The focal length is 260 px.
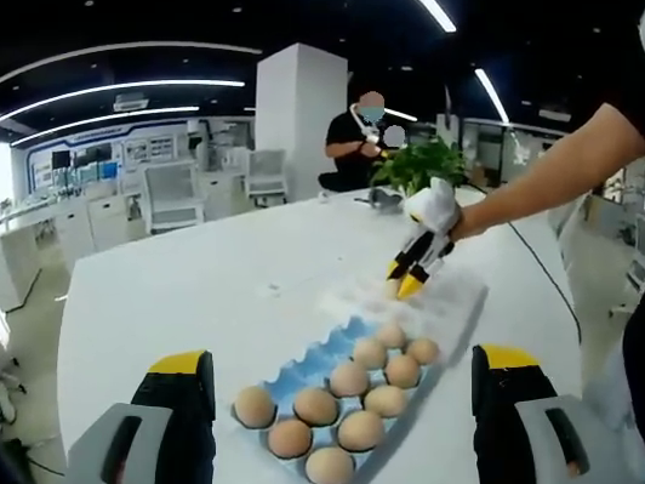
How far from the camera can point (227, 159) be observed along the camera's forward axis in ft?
10.636

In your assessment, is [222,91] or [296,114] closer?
[296,114]

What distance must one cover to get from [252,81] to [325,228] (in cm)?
501.7

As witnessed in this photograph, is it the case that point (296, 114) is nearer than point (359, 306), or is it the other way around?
point (359, 306)

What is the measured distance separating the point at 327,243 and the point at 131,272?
56.6 centimetres

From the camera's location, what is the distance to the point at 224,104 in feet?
17.385

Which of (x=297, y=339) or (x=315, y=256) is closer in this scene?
(x=297, y=339)

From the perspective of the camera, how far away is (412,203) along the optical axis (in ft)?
1.255

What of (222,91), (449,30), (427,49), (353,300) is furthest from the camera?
(222,91)

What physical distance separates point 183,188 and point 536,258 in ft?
6.759

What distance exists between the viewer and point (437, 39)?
2.544m

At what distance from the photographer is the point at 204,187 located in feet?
7.246

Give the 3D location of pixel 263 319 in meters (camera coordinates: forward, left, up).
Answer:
(0.416, 0.101, -0.131)

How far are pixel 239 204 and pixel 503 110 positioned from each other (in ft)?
18.875

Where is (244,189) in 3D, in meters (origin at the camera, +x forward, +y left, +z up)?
(2.721, 0.870, 0.568)

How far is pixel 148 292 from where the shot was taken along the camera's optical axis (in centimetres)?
46.4

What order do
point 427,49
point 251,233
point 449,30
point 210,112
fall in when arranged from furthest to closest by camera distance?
point 210,112 → point 427,49 → point 449,30 → point 251,233

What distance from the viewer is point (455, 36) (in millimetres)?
2355

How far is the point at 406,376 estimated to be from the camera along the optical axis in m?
0.246

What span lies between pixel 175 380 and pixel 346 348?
0.911ft

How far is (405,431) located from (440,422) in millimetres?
43

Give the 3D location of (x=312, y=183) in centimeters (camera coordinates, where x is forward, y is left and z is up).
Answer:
(348.6, 14.6, 79.8)

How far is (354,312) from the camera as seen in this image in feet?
1.269
